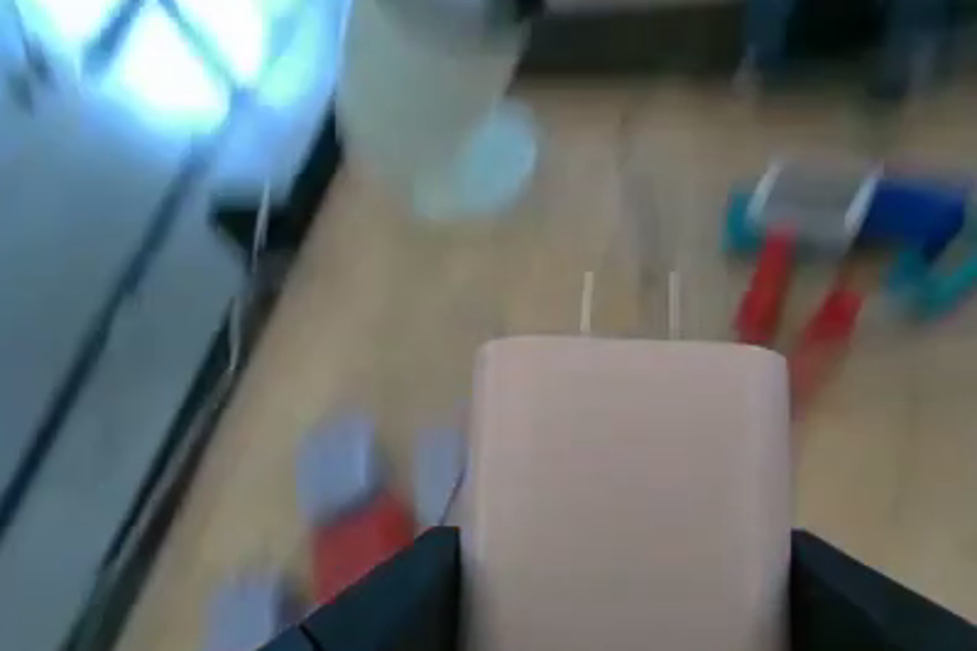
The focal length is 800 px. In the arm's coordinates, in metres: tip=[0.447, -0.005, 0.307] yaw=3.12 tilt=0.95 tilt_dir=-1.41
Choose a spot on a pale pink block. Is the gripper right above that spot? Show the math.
Pale pink block: at (620, 507)
Spot straight below the gripper: (611, 564)
Offset right in the picture ≈ 0.003 m
Offset up in the picture ≈ 0.002 m
Picture right, in the arm's axes = (cos(yaw), sin(yaw)) = (cos(3.12), sin(3.12)) = (-1.000, 0.022)
Picture up, in the arm's axes = (-sin(yaw), cos(yaw)) = (-0.022, -1.000)
Move = offset right · picture right + offset up · picture up = 0.003 · (-1.000, 0.022) + 0.002 · (-0.022, -1.000) = (-0.003, -0.002) m
Target = tip + move = (0.447, -0.005) + (-0.003, -0.002) = (0.444, -0.007) m
Distance to move = √((-0.003)² + (-0.002)²) = 0.004 m
Lined up (within 0.02 m)? 0.004 < 0.02, so yes
